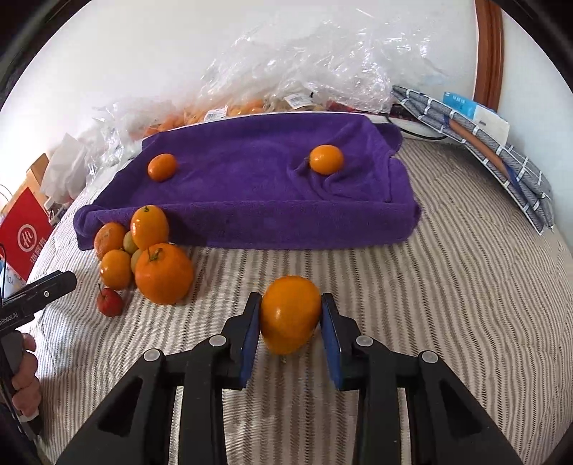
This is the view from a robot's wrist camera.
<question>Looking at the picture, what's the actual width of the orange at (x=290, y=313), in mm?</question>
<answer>roughly 28 millimetres</answer>
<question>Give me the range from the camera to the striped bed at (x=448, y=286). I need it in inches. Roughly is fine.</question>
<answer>roughly 5 inches</answer>
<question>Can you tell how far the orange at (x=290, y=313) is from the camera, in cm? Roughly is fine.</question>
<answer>roughly 10 centimetres</answer>
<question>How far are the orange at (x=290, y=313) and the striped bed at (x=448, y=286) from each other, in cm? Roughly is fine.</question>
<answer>roughly 12 centimetres</answer>
